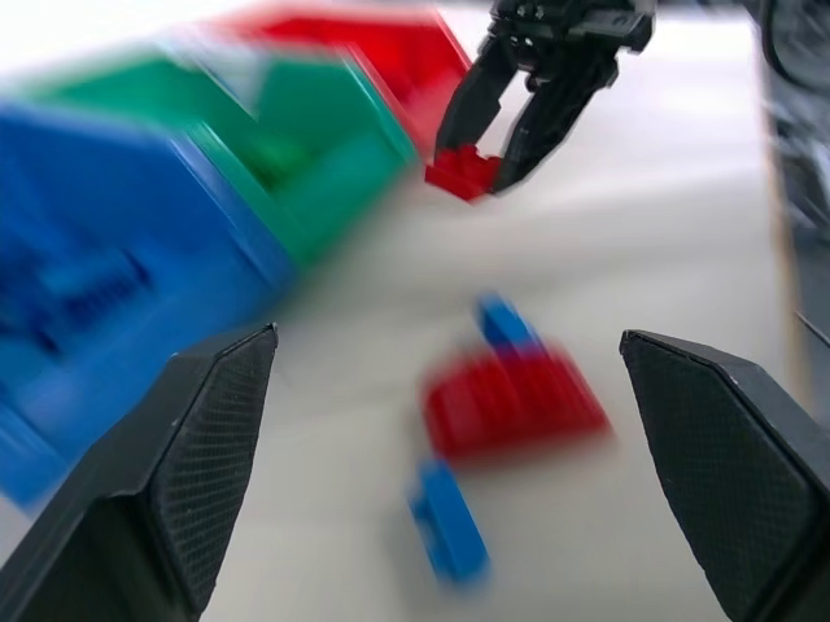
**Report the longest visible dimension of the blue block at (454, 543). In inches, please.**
Approx. 1.5 inches

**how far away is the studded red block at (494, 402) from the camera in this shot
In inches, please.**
Approx. 7.1 inches

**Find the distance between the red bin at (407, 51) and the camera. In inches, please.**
Approx. 15.2 inches

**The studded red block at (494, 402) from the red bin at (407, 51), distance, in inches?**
Approx. 12.3 inches

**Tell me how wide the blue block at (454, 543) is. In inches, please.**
Approx. 0.6 inches

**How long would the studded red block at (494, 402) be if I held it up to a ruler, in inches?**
Approx. 2.4 inches

